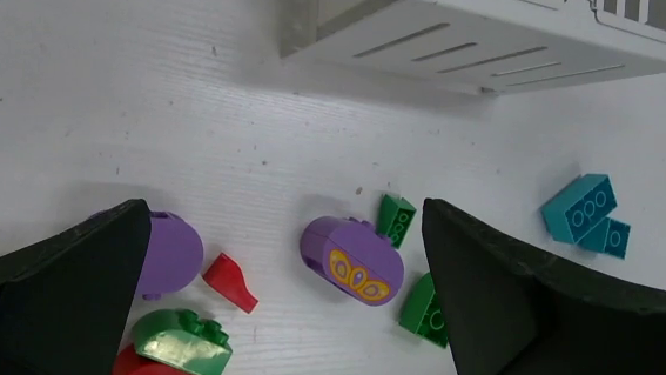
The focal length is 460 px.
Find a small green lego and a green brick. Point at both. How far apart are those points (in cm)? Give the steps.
Small green lego: pixel (177, 340), depth: about 23.5 cm
Green brick: pixel (397, 212), depth: about 30.6 cm
Difference in the image plane: about 14.0 cm
Depth difference = 30.6 - 23.5 = 7.1 cm
Total distance = sqrt(difference in the image plane^2 + depth difference^2) = sqrt(14.0^2 + 7.1^2) = 15.7 cm
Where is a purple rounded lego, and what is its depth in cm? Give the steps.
Position in the image: (358, 259)
Opposite edges: (309, 226), (400, 285)
Size in the image = sqrt((400 - 309)^2 + (285 - 226)^2) = 108 px
Physical size: about 6.9 cm
Depth = focal length * physical size / size in the image = 460 * 6.9 / 108 = 29.4 cm
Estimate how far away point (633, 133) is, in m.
0.436
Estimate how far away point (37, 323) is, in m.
0.088
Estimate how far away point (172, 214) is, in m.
0.257
